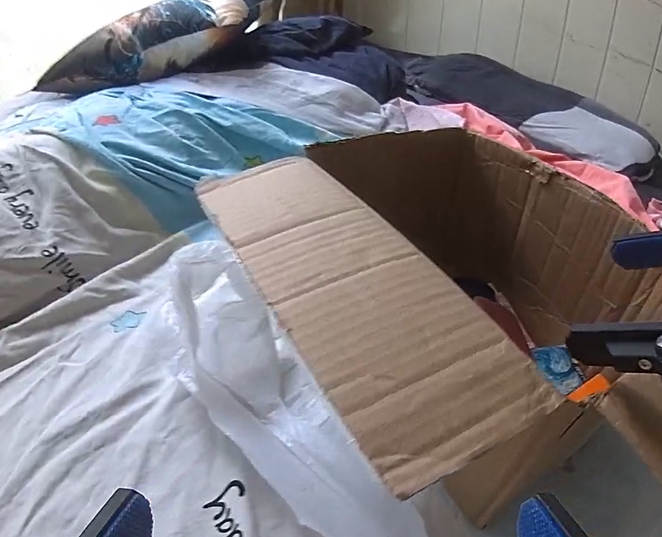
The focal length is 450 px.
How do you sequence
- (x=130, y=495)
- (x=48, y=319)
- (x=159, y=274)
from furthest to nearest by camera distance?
(x=159, y=274), (x=48, y=319), (x=130, y=495)

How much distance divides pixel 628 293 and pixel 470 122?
564mm

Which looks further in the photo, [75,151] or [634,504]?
[75,151]

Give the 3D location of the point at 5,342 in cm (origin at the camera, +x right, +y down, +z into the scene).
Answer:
(-32.3, 5.4, 35.3)

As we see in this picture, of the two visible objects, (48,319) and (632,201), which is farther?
(632,201)

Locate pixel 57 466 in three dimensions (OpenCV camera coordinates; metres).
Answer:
(-0.209, 0.137, 0.266)

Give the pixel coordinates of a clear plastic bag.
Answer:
[279, 393]

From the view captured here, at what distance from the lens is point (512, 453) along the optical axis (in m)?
0.19

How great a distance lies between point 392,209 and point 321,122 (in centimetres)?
30.6

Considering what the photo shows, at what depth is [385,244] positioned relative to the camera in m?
0.22

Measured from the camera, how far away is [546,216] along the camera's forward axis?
0.33m

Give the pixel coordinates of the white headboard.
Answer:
(555, 2)

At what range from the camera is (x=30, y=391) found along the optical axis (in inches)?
12.64

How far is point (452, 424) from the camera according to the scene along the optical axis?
140 mm

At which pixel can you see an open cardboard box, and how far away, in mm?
[410,335], 172 mm

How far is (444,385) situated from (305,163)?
0.633ft

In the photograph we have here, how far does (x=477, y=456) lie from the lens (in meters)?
0.13

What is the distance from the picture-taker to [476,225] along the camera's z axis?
0.41 meters

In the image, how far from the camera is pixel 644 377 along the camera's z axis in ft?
0.50

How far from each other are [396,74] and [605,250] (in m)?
0.59
